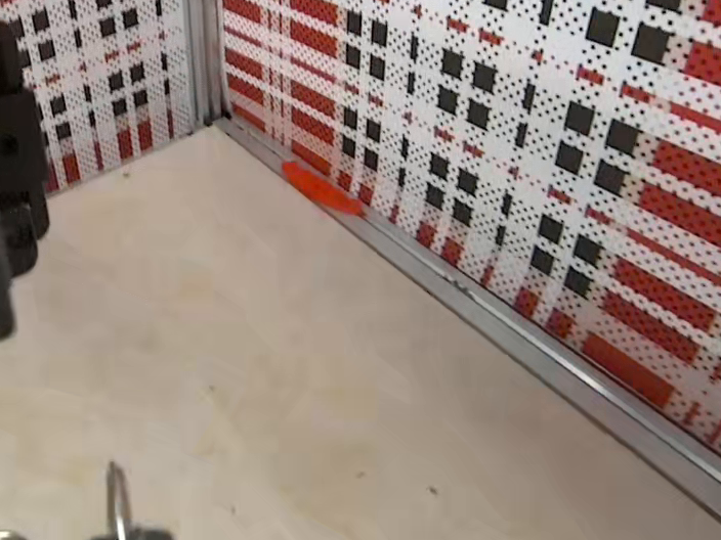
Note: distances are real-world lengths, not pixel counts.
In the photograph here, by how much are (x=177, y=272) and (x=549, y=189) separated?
0.32m

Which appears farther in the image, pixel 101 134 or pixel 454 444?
pixel 101 134

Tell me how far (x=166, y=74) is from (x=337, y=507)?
1.782ft

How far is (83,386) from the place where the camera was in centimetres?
55.6

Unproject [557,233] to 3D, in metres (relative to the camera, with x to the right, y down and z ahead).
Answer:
(0.145, -0.031, 0.643)

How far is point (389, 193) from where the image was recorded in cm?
76.5

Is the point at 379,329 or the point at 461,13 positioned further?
the point at 379,329

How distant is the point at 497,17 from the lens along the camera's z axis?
57.8cm

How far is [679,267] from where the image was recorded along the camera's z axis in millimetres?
583

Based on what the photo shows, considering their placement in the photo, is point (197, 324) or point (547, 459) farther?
point (197, 324)

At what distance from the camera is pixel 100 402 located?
0.55 m

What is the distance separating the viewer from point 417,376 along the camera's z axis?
1.996 ft

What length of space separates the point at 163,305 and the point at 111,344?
63mm

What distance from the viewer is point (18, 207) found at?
17.9cm

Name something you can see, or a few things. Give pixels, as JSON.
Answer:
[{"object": "small ring", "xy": [118, 505]}]

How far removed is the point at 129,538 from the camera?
89 mm

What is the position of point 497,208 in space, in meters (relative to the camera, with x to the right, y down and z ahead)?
(0.107, -0.053, 0.673)

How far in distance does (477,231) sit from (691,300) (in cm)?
17.2
